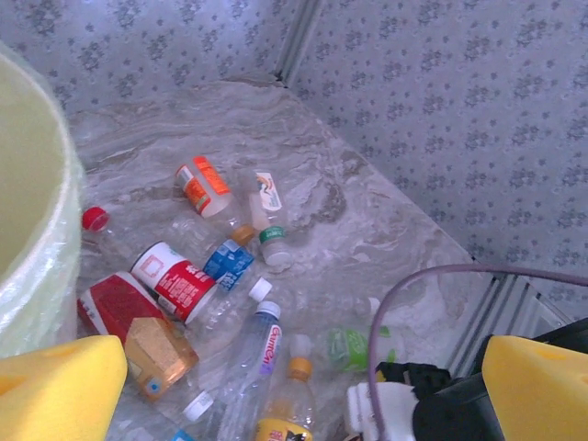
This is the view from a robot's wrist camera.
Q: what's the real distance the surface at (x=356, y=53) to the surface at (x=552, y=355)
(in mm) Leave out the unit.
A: 846
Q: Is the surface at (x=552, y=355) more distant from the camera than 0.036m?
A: yes
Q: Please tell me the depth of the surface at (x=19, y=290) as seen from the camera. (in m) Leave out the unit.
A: 0.157
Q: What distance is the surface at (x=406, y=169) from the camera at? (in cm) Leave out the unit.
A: 85.8
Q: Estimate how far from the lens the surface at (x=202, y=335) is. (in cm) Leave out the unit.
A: 46.3
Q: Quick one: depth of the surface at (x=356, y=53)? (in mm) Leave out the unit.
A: 814
